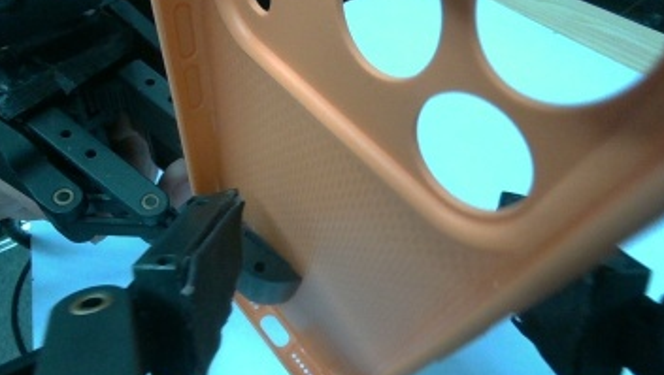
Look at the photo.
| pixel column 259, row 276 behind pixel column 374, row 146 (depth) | 3.4 centimetres |
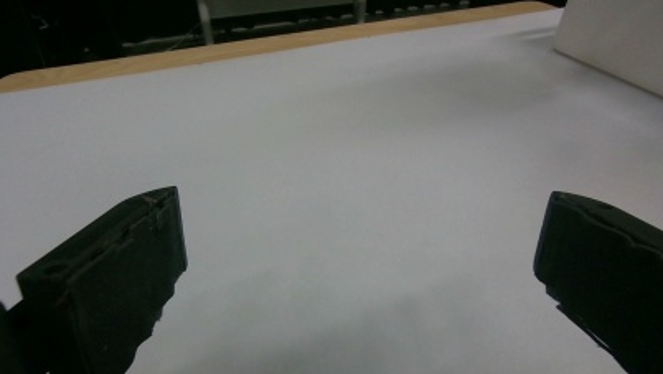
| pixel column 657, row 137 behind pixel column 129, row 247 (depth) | 22.4 centimetres |
